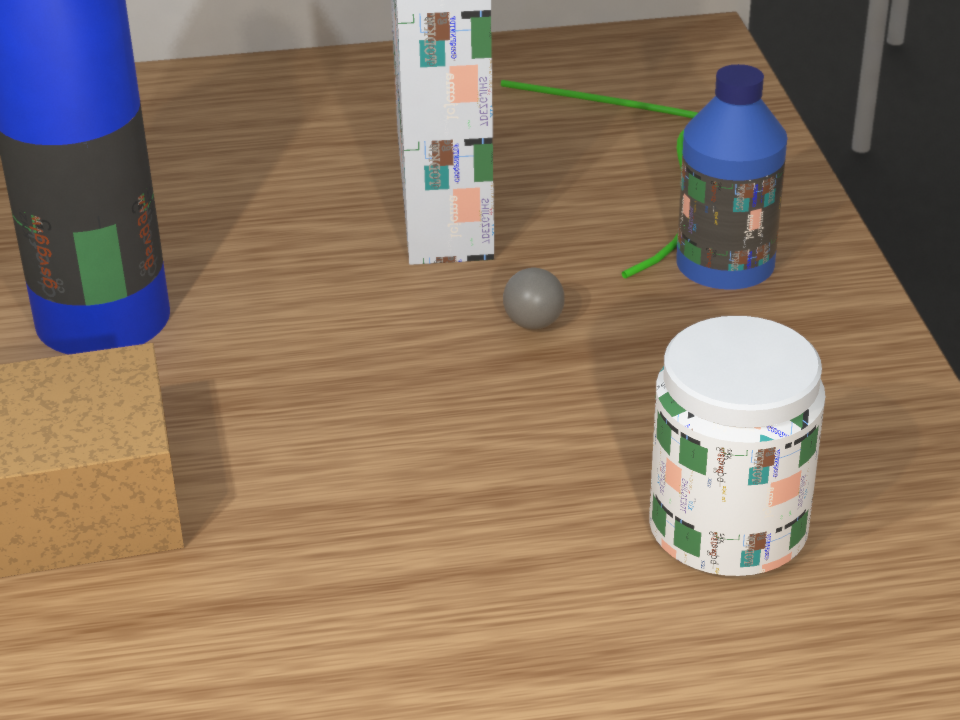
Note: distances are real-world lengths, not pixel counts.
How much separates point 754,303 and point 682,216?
0.075 metres

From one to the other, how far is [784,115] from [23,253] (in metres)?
0.593

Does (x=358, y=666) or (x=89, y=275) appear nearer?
(x=358, y=666)

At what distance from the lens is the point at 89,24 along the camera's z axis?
1035 millimetres

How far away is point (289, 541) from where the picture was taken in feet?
3.345

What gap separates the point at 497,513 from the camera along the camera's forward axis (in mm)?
1036

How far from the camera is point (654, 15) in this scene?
1531mm

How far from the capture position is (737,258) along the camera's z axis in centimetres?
119.6

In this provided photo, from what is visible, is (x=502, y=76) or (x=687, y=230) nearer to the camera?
(x=687, y=230)

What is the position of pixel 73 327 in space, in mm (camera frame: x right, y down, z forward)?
(-256, -21, 1149)

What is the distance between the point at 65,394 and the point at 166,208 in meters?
0.315

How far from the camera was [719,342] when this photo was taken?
963 mm

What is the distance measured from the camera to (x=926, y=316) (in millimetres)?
2494

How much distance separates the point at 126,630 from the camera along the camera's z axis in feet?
3.169

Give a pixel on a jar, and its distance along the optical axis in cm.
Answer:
(736,445), 92.9 cm

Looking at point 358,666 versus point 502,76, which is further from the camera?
point 502,76

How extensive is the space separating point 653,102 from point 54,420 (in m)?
0.605

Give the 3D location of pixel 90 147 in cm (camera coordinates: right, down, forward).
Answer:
(-23.0, -12.5, 107.5)
